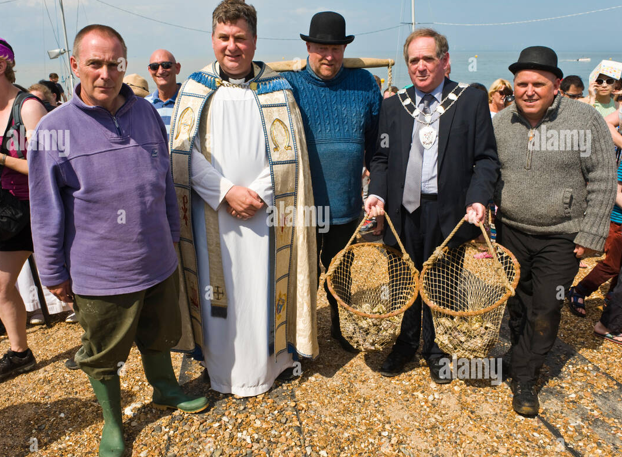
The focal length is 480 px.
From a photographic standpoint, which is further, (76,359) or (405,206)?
(405,206)

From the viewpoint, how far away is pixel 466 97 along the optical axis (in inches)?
125

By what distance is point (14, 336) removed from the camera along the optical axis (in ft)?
12.2

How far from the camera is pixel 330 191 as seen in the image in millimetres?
3484

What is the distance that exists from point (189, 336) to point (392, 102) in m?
2.20

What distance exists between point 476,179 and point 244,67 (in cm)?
166

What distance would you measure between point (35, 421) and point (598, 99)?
773 centimetres

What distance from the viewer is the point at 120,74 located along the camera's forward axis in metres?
2.44

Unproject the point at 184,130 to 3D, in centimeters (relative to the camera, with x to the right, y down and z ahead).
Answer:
(-82, -63, 305)

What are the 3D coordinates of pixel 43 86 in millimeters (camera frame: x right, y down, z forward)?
(-3326, -1762, 5876)

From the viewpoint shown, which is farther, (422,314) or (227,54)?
(422,314)

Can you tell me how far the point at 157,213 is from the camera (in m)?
2.66

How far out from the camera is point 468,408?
3.29m

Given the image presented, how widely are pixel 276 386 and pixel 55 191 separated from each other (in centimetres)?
209

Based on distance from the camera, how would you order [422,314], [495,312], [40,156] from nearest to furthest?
[40,156], [495,312], [422,314]

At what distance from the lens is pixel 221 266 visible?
3169mm

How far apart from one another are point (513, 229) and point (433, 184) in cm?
66

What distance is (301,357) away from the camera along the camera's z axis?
3.89m

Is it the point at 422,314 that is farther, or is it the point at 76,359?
the point at 422,314

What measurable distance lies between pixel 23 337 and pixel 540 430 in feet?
12.8

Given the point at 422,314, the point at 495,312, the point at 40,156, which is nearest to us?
the point at 40,156

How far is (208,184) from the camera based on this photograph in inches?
119

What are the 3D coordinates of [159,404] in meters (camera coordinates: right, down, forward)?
(-1.07, 1.24, 3.28)
